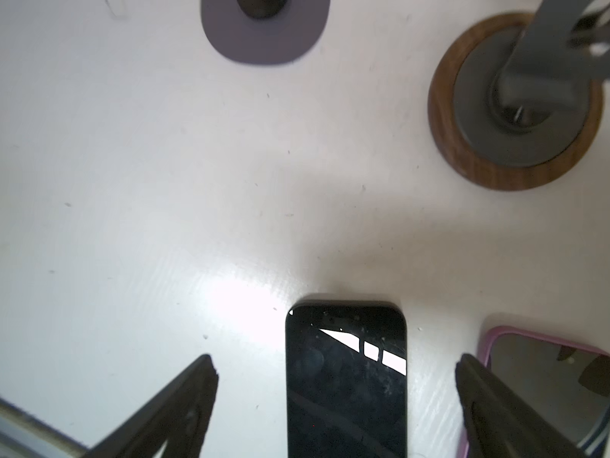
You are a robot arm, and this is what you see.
- Please estimate how far the pink-cased phone near [554, 381] lies from point [169, 171]. Give it in cm. Return JSON.
- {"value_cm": 25.9}
- Distance, point [68, 183] to point [325, 208] in cm? Return JSON.
- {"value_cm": 17.6}
- Next: point [123, 395] or point [372, 212], which is closer to the camera? Return JSON.
- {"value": "point [372, 212]"}
